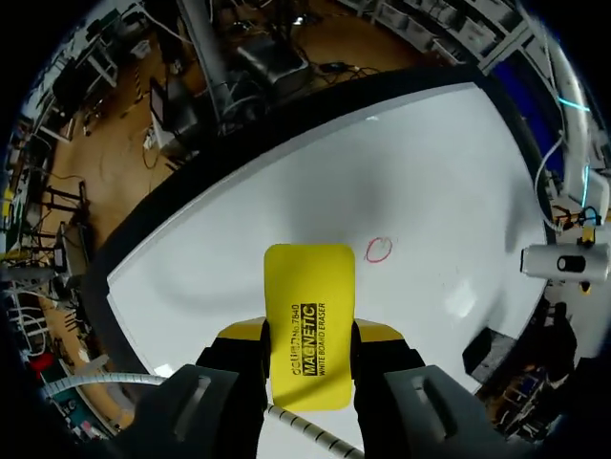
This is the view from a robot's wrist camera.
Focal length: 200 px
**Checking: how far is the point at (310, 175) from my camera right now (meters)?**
0.215 m

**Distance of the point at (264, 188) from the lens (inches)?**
8.3 in

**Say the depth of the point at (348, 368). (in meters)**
0.086 m

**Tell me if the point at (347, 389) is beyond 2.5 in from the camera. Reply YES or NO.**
YES

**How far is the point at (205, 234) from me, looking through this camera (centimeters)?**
20.3 cm

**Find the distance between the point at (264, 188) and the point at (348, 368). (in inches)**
7.3 in

